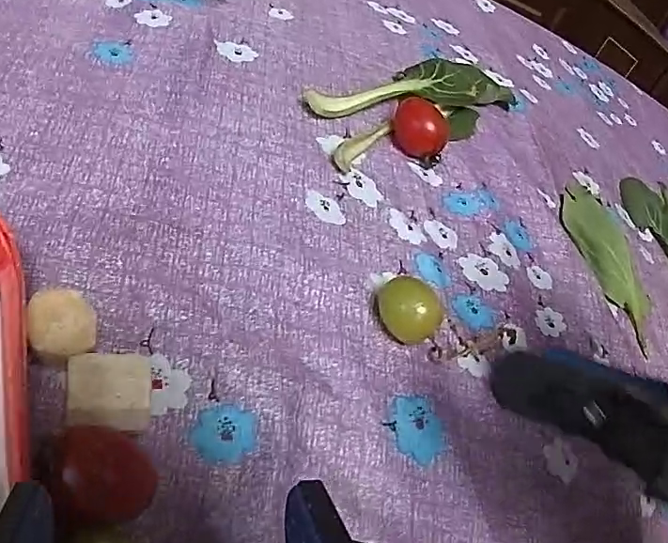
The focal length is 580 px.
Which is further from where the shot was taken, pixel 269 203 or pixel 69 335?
pixel 269 203

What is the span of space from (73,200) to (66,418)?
9.7cm

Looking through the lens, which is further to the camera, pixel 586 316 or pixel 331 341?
pixel 586 316

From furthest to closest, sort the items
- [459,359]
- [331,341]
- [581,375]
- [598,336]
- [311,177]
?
[598,336] → [311,177] → [459,359] → [331,341] → [581,375]

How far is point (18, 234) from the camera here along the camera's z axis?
7.89 inches

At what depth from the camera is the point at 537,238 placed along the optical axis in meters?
0.34

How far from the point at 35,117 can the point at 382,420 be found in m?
0.21

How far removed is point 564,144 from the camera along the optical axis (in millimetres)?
451

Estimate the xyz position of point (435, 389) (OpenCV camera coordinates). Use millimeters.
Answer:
(45, 48, 242)

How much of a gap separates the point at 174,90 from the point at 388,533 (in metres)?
0.24

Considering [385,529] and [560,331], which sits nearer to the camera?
[385,529]

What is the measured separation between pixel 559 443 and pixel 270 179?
188 mm

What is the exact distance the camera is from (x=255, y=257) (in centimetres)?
23.8

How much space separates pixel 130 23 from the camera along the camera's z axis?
0.32 m

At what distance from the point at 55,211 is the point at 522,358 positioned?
7.25 inches

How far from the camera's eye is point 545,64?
0.55m

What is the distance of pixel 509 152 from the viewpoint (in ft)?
1.29

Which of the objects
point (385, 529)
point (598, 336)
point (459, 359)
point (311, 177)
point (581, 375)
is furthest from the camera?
point (598, 336)

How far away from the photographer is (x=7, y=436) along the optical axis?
147 mm

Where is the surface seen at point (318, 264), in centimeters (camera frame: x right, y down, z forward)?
(-0.7, -0.3, 25.2)

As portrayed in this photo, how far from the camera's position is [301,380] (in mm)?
216

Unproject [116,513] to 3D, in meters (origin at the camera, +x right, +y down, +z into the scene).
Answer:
(-0.059, 0.069, 0.145)

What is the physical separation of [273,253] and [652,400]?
0.522ft
